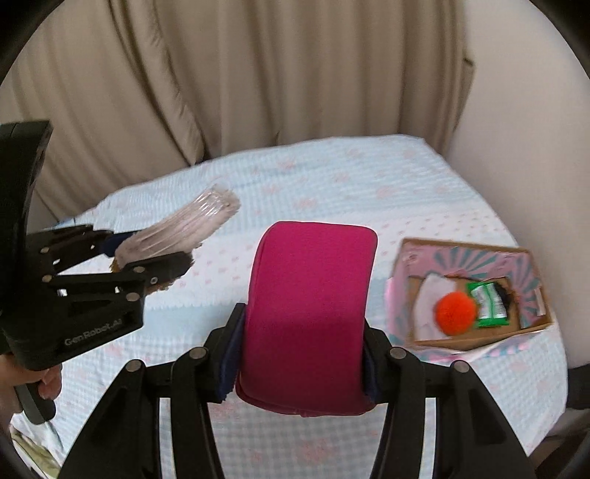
measured depth of pixel 223,172 (inches): 23.8
measured distance pixel 223,172 to pixel 472,285 (inches): 26.7
relative depth pixel 458,191 wrt pixel 312,342 (inches): 17.4
far object pixel 218,237 vs pixel 472,285: pixel 218,237
closest to lens, pixel 371,310 or pixel 218,259: pixel 371,310
pixel 218,259 / pixel 218,237 distance (inches): 2.5
